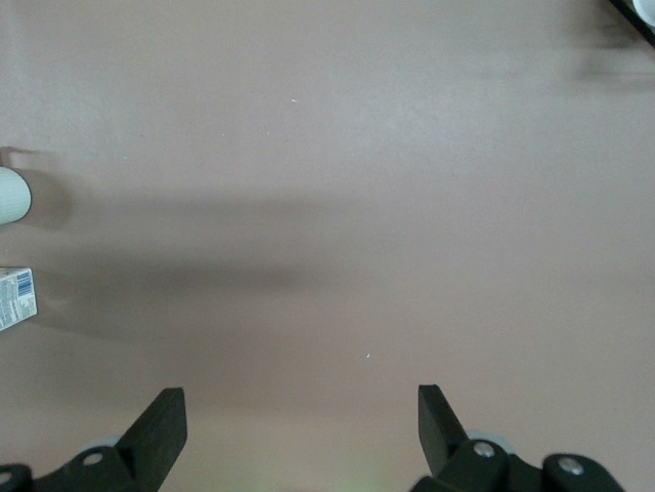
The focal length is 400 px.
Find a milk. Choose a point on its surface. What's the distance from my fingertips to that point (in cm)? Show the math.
Where the fingertips would meet: at (303, 392), depth: about 16.4 cm
Milk: at (15, 297), depth: about 55.1 cm
Forward = object depth - fingertip depth = 55.1 - 16.4 = 38.7 cm
Right of the fingertips: about -43.1 cm
Down from the fingertips: about 1.1 cm
Straight-line distance = sqrt(forward^2 + right^2 + down^2) = sqrt(38.7^2 + (-43.1)^2 + 1.1^2) = 57.9 cm
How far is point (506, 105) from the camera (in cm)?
50.2
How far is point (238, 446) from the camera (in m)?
0.638
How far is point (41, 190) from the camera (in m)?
0.552
